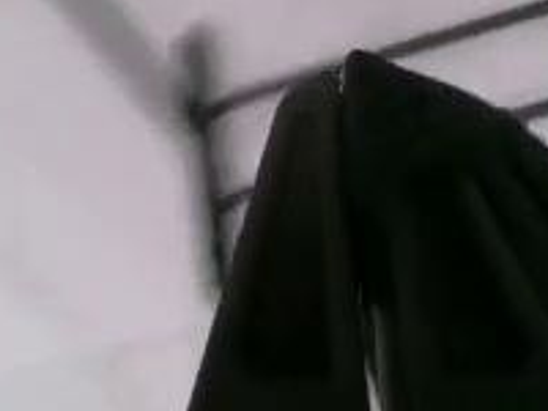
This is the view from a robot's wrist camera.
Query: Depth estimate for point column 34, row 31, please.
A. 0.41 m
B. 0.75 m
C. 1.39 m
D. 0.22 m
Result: C. 1.39 m
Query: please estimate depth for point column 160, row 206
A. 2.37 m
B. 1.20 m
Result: B. 1.20 m
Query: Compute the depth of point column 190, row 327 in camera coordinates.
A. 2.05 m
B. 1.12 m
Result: B. 1.12 m
